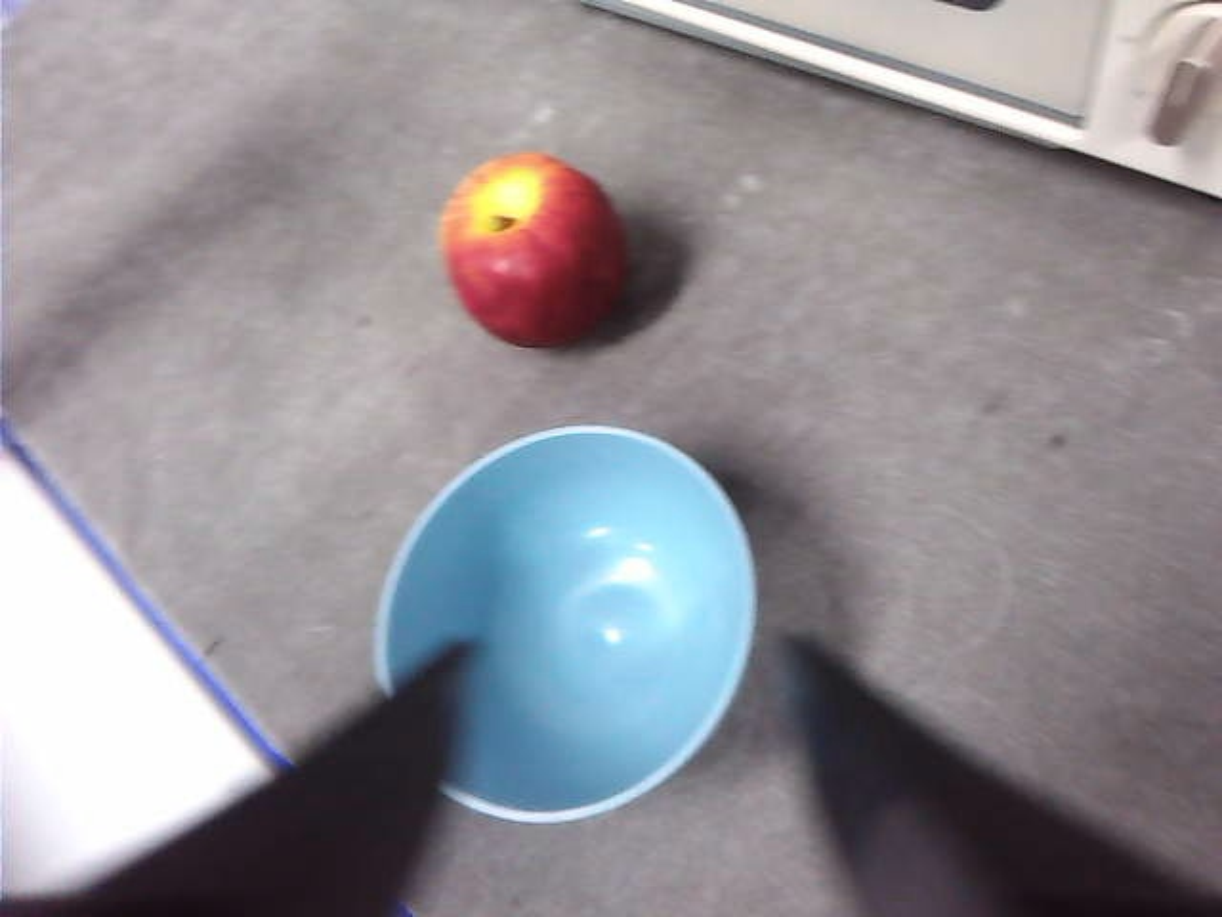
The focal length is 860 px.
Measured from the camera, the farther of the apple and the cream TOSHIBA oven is the apple.
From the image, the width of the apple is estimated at 2.7 inches.
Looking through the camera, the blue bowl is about 12.3 inches away.
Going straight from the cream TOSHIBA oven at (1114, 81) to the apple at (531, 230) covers 7.8 inches.
